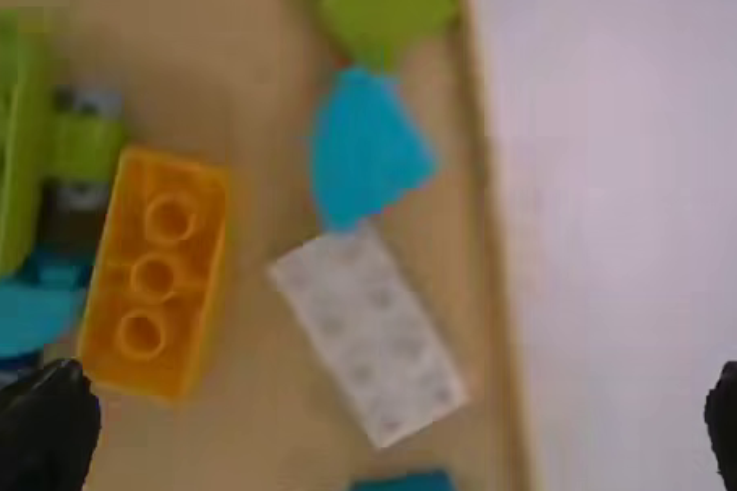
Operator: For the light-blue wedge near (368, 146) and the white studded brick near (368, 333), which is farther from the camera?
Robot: The white studded brick.
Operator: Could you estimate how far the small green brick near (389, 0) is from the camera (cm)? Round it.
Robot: 17 centimeters.
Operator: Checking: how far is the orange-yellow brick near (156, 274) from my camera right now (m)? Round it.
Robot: 0.17 meters.
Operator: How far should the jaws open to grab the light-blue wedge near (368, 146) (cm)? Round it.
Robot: 3 centimeters.
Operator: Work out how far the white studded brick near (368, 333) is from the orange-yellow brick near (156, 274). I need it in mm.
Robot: 63 millimeters.
